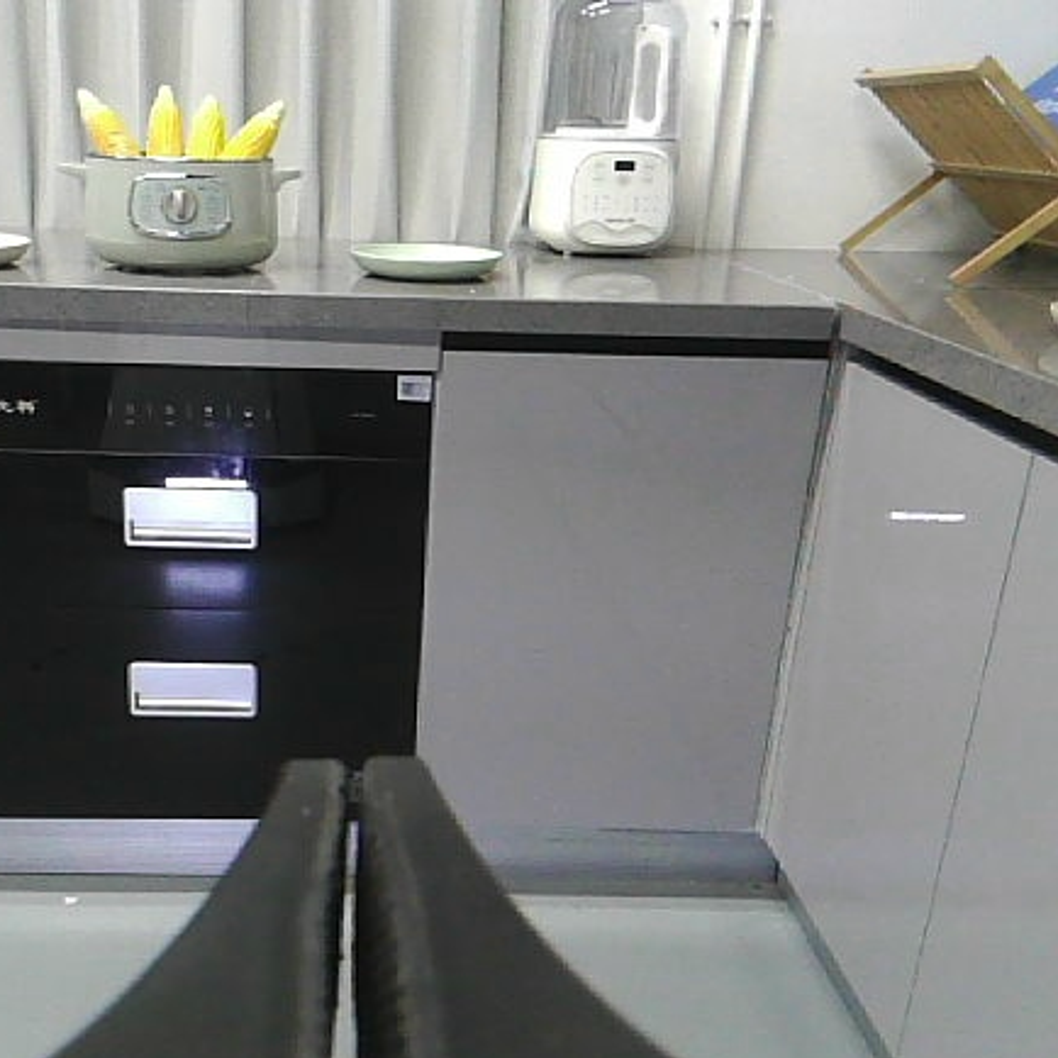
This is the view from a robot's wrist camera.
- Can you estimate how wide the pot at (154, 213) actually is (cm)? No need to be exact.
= 13
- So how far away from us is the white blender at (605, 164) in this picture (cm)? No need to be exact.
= 173
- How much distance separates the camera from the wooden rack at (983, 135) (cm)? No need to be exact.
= 161
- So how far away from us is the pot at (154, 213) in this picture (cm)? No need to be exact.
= 143
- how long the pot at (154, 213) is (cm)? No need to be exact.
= 23
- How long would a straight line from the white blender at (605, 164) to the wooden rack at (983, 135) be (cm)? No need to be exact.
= 49
